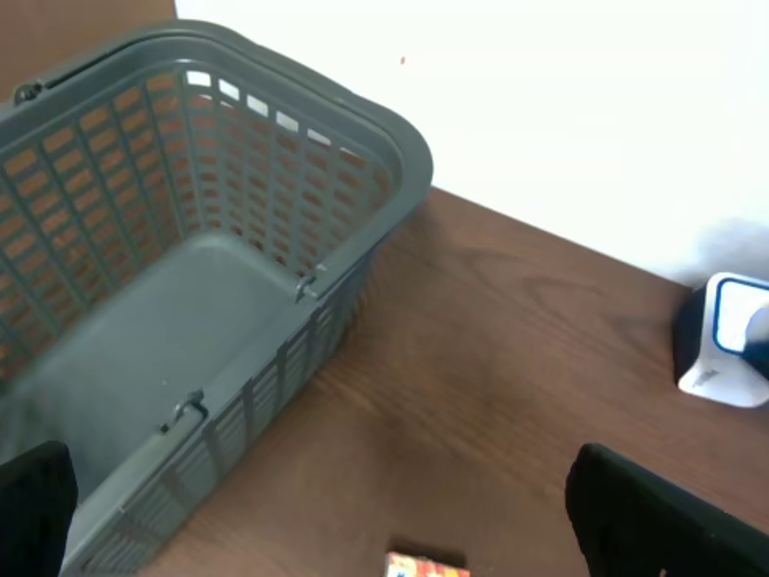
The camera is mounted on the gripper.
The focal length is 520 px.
Operator: At which pixel can you see a grey plastic lattice basket, and how far away, in millimetres?
Robot: column 330, row 161, 448 millimetres
